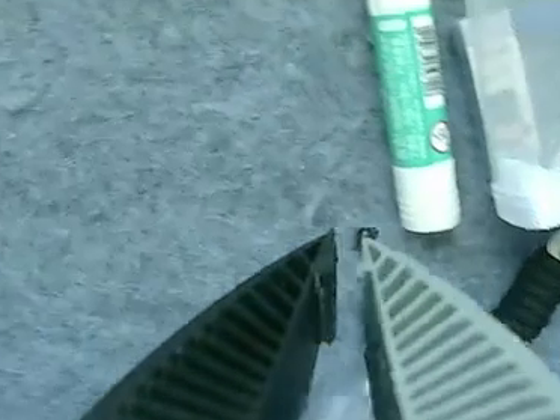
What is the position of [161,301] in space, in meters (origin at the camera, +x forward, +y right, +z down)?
(0.247, -0.041, 0.032)

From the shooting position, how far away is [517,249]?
0.758ft

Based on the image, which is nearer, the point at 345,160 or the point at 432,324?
the point at 432,324

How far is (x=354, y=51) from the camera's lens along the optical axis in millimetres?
219

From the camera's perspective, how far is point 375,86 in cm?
22.1

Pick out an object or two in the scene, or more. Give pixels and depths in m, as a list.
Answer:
- green-and-white glue stick (413, 103): 0.204 m
- grey carpet (103, 20): 0.224 m

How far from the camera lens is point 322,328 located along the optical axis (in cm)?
12.8

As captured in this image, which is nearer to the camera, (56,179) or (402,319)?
(402,319)

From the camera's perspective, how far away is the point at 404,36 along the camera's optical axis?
19.9cm

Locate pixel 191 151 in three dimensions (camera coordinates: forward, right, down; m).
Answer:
(0.232, -0.029, -0.020)

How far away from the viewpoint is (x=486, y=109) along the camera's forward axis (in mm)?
205

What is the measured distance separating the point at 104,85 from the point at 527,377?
0.582 feet

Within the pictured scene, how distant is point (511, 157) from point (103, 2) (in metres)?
0.14

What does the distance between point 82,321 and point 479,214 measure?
0.470 feet

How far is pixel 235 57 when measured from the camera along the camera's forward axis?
223 millimetres

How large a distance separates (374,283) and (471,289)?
12.8 centimetres

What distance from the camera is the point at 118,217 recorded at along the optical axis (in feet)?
0.79

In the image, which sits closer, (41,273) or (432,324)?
(432,324)
